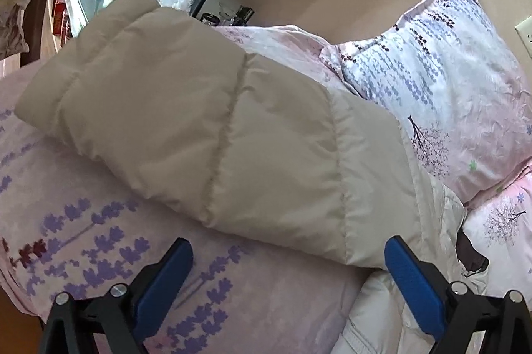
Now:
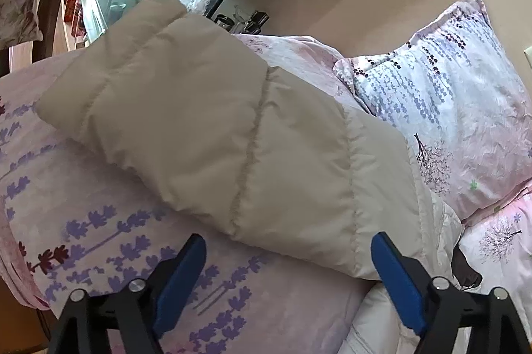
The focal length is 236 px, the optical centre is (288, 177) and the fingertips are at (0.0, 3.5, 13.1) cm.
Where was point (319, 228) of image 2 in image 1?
[301, 212]
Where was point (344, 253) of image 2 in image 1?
[332, 238]
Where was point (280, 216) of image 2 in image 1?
[257, 200]
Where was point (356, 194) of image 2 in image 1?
[344, 176]
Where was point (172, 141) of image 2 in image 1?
[139, 128]
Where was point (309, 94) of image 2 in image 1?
[290, 78]
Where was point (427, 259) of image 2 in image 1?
[427, 244]
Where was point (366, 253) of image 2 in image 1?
[358, 238]
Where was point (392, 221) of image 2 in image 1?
[385, 203]
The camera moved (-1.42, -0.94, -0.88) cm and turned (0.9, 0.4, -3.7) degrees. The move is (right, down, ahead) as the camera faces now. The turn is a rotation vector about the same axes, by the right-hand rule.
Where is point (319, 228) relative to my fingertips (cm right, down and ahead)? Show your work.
Same point in image 1: (301, 212)
Lens distortion: small
Corrected for the turn = (301, 212) rotated by (-0.9, -0.4, 3.7) degrees = (297, 216)
Shift in x = 297 - 319 = -22 px
Pixels from centre = 297 - 288 = 9 px
Depth = (focal length * move right - pixels from centre * move ahead) / shift = (236 * (-1.42) - 9 * (-0.88)) / (-22) = (-335.12 - (-7.92)) / (-22) = -327.2 / (-22) = 14.9 cm
Right of the camera = (x - centre x) * depth / focal length = (319 - 288) * 14.9 / 236 = 2.0 cm
Down from the camera = (y - centre y) * depth / focal length = (228 - 177) * 14.9 / 236 = 3.2 cm
Offset = (right, down, depth) - fingertips = (2.0, 3.2, 14.9) - (0.0, 3.5, 13.1) = (2.0, -0.3, 1.8) cm
Would the fingertips close on that exact spot? no
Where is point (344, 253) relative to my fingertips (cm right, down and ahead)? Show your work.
Same point in image 1: (332, 238)
Lens distortion: too large to triangulate
Estimated depth: about 15.7 cm
Right of the camera: about 3.9 cm
Down from the camera: about 5.4 cm
Offset = (right, down, depth) - fingertips = (3.9, 5.4, 15.7) - (0.0, 3.5, 13.1) = (3.9, 1.9, 2.6) cm
Would the fingertips close on that exact spot? no
